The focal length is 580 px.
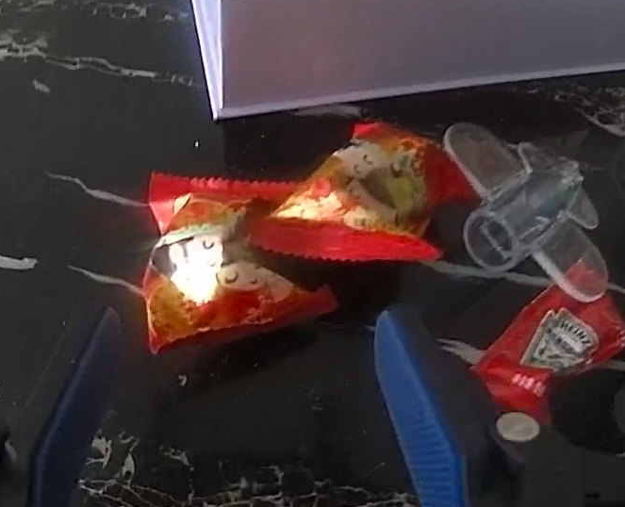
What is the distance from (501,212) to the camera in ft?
0.579

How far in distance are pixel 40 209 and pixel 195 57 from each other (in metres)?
0.088

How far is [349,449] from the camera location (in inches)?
6.65

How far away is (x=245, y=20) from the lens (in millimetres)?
167

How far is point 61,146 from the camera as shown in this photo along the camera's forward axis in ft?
0.646

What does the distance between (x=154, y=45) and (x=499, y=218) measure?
0.151 metres

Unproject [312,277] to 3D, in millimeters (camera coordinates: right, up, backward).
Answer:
(0, -7, -165)

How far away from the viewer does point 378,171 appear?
0.550 ft

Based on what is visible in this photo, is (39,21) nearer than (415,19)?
No

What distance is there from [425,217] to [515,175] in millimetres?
38

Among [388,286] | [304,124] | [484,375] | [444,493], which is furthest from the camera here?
[304,124]

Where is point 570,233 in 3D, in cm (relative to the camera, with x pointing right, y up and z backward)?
(8.8, 0.4, -18.3)

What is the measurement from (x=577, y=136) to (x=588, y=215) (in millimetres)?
46

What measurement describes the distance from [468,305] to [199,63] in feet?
0.454

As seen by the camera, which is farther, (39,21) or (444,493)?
(39,21)

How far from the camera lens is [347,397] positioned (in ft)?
0.576

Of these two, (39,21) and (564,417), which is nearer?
(564,417)

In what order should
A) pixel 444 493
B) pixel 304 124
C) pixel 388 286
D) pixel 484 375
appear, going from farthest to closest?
pixel 304 124 → pixel 388 286 → pixel 484 375 → pixel 444 493

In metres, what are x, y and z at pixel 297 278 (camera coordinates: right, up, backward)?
(-0.004, -0.007, -0.162)

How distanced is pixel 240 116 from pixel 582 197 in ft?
0.440

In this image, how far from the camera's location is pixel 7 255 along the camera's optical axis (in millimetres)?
178

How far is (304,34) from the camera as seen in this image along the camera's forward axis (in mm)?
179

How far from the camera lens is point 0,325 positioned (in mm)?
169
